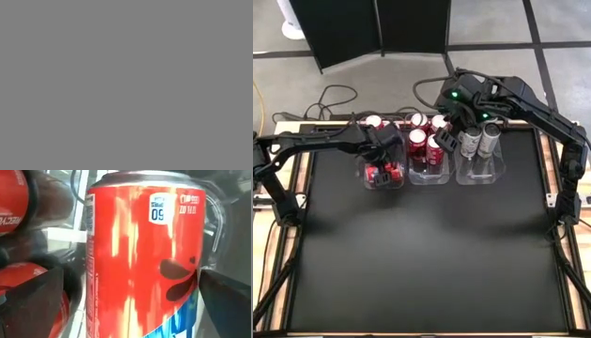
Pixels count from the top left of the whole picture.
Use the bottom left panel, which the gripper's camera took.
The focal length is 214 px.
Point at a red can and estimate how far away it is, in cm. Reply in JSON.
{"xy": [144, 254], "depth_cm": 8.4}
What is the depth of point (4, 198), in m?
0.120
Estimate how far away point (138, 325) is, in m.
0.087
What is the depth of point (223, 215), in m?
0.135
